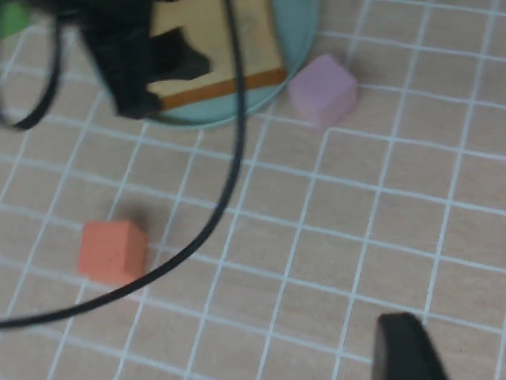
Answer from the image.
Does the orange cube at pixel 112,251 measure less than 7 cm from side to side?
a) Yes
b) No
a
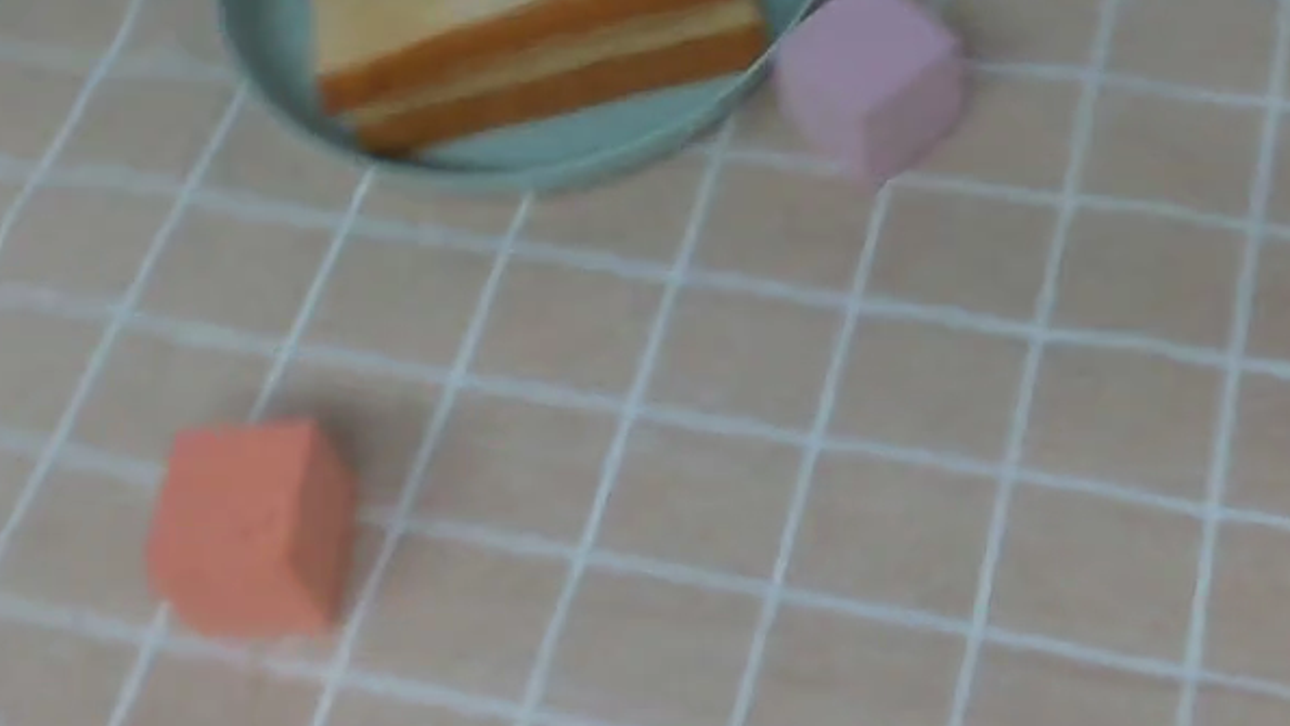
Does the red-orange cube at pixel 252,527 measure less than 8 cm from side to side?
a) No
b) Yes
b
